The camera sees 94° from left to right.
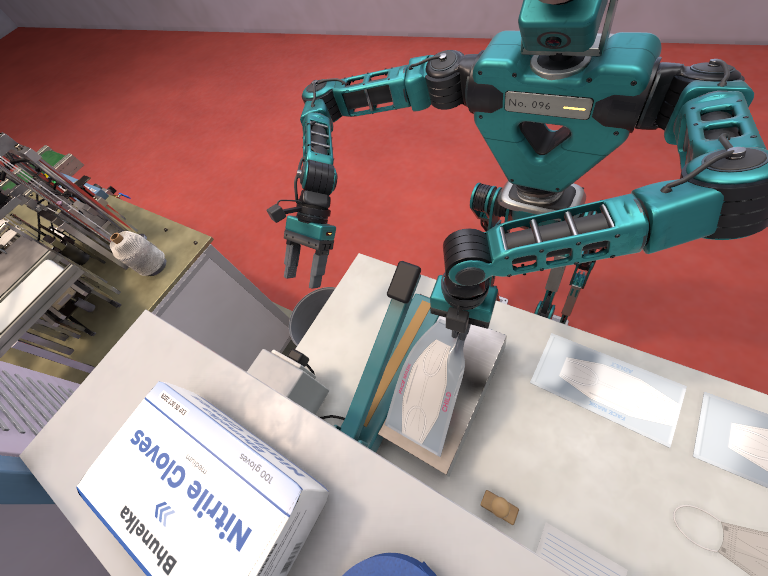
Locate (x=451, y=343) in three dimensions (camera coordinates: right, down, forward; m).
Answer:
(0.122, 0.100, 0.652)

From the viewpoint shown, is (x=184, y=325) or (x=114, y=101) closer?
(x=184, y=325)

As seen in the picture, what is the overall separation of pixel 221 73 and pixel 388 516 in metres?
4.676

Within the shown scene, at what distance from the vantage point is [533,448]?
2.286ft

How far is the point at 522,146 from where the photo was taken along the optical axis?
0.784 m

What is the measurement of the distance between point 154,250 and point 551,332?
1.225 meters

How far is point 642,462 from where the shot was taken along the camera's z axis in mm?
646

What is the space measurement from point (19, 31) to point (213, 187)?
8.147 metres

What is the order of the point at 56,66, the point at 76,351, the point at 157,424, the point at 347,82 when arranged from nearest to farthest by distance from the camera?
the point at 157,424, the point at 347,82, the point at 76,351, the point at 56,66

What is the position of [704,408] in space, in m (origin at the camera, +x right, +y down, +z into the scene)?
(0.589, 0.221, 0.662)

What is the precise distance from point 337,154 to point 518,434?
2436mm

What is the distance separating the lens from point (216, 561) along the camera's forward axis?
0.289m

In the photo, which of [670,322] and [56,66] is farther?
[56,66]

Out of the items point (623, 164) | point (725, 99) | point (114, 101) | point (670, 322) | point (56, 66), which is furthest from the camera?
point (56, 66)

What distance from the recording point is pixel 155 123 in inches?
143.69

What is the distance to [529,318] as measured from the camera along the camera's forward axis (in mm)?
827

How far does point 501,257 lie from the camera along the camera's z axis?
1.447 feet

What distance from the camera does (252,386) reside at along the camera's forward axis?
1.426 ft

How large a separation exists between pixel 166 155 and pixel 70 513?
11.834ft

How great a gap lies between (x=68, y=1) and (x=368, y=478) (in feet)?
27.860

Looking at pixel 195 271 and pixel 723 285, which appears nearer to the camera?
pixel 195 271

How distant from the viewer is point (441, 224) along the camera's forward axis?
6.966 ft

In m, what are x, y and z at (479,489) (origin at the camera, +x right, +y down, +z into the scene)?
(0.181, 0.382, 0.684)
